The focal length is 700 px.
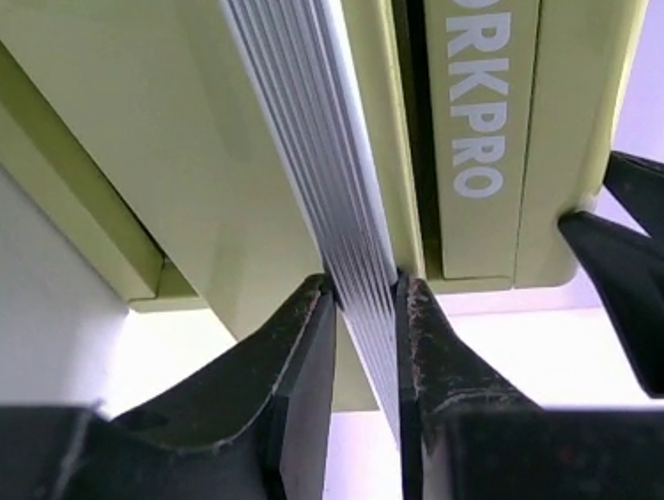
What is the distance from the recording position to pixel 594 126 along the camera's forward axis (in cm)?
21.3

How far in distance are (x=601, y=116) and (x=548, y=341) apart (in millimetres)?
715

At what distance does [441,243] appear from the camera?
276 mm

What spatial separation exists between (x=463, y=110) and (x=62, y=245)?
0.165 m

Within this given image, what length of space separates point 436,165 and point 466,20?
0.067 metres

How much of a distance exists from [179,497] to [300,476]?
0.042 m

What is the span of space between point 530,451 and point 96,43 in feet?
0.458

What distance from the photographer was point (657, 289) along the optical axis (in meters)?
0.236

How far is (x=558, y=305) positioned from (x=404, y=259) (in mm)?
788

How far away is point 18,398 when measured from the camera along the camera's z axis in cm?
24.6

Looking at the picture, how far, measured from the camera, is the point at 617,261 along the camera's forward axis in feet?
0.798

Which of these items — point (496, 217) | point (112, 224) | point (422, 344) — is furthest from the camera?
point (112, 224)

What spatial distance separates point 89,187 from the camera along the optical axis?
263 millimetres

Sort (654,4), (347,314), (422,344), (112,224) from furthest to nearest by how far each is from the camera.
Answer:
(654,4) > (112,224) > (347,314) > (422,344)

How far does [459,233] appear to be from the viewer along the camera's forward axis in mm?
267

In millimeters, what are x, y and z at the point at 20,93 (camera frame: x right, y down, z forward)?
(-97, -49, 222)

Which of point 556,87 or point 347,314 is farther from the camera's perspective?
point 556,87

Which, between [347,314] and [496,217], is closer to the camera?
[347,314]

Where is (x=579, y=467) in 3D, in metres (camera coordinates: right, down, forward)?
(0.012, 0.010, 0.032)

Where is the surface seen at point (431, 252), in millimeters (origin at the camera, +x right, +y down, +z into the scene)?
(41, 1, 283)

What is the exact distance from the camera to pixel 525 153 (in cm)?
22.6

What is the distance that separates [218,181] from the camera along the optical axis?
18.4 centimetres

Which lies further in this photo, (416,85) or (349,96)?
(416,85)
